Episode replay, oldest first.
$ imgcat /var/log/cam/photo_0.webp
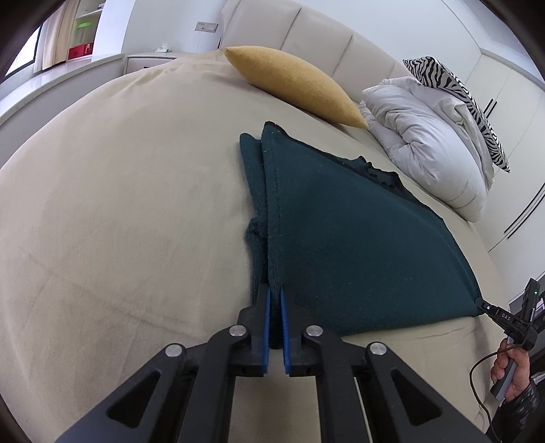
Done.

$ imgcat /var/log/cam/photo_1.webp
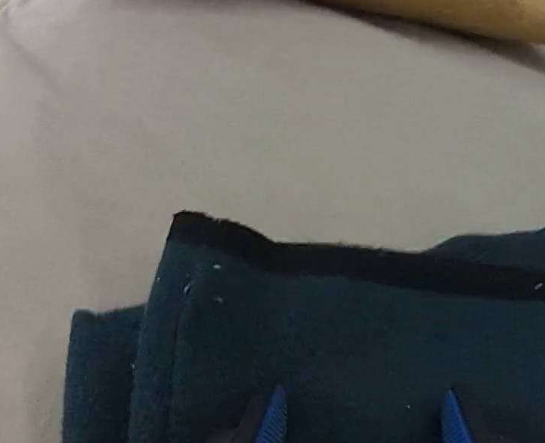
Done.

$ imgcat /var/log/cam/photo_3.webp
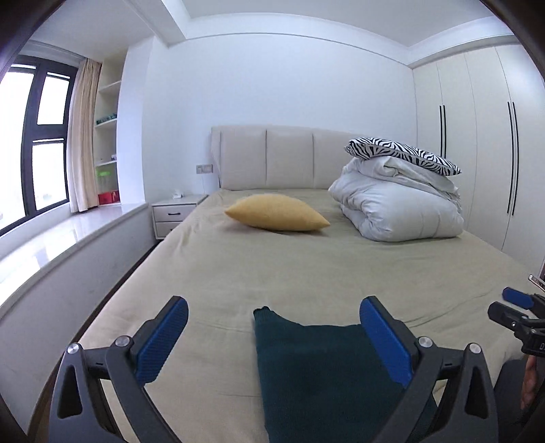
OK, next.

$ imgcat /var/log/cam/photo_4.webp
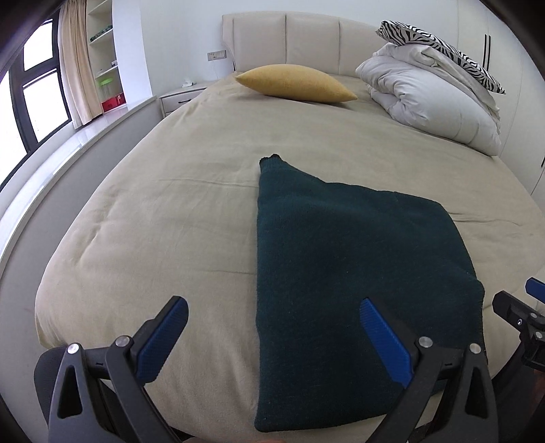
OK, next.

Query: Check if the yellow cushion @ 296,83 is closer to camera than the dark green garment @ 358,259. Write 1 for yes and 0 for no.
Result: 0
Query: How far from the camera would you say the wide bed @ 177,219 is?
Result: about 25.1 centimetres
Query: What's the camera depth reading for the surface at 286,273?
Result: about 17.2 centimetres
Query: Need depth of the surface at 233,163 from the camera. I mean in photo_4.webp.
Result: about 33.2 centimetres
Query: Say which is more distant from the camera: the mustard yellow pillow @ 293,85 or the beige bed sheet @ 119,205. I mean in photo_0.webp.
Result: the mustard yellow pillow
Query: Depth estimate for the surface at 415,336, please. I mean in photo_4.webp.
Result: about 6.7 centimetres
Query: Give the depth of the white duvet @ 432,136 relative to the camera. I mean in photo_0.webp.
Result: about 42.2 centimetres
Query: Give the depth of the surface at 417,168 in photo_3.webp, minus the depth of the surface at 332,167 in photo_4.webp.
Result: 39.5 centimetres
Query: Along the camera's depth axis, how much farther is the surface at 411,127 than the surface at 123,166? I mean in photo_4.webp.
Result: about 16.4 centimetres
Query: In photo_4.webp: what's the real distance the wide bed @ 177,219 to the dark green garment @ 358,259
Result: about 21.8 centimetres
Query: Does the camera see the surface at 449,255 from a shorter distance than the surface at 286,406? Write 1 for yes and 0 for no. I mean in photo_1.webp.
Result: 0
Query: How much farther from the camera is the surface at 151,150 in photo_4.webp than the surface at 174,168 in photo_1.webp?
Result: 19.6 centimetres
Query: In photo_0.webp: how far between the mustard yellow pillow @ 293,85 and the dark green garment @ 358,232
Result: about 41.8 centimetres
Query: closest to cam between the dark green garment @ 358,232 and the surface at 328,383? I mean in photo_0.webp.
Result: the surface at 328,383
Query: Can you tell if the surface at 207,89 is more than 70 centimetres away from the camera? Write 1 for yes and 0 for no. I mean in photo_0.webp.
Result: 0
